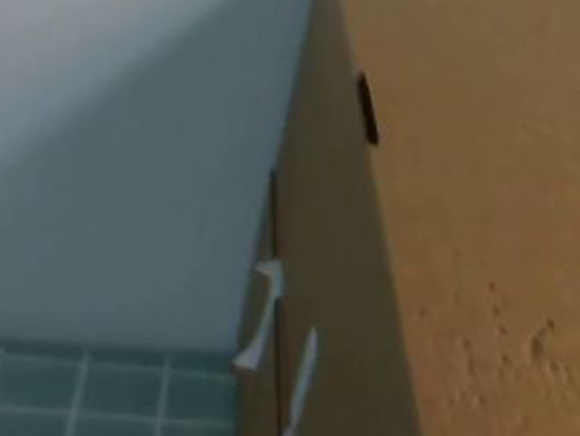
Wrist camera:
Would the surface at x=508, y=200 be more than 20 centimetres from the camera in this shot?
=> yes
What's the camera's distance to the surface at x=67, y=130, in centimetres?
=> 63.2 centimetres
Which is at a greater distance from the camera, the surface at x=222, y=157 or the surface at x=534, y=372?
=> the surface at x=222, y=157
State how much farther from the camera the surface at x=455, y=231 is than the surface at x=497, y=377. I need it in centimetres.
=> 6.2 centimetres
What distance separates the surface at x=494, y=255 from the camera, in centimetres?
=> 36.9 centimetres
